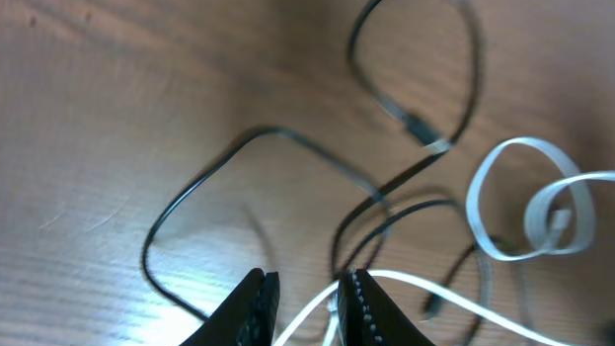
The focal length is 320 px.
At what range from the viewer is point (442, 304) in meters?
0.255

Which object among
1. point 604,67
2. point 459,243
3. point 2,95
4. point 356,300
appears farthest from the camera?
point 604,67

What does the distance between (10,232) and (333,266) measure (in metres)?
0.190

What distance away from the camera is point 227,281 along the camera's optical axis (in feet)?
0.677

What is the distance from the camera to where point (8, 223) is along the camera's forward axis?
0.172 metres

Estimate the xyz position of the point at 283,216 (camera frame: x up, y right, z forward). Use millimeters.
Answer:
(-29, -16, 215)

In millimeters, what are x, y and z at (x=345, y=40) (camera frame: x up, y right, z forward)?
(92, 27, 221)

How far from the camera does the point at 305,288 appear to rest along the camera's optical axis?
0.222m

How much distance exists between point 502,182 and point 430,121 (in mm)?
88

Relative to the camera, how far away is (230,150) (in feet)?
0.666

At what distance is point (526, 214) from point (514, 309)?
0.085 meters

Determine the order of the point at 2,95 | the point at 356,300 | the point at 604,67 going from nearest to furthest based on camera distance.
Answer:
the point at 356,300 < the point at 2,95 < the point at 604,67

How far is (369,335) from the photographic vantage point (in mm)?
66

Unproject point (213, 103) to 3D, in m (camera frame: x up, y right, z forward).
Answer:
(0.043, -0.058, 0.199)

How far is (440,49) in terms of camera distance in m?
0.243

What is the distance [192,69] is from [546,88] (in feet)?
0.953

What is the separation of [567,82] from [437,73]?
138 mm

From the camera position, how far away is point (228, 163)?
203mm

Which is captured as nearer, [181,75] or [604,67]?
[181,75]

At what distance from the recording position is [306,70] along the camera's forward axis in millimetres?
215

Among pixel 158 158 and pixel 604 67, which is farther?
pixel 604 67

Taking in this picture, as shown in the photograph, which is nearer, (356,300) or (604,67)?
(356,300)

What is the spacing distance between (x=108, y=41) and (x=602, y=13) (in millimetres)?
404
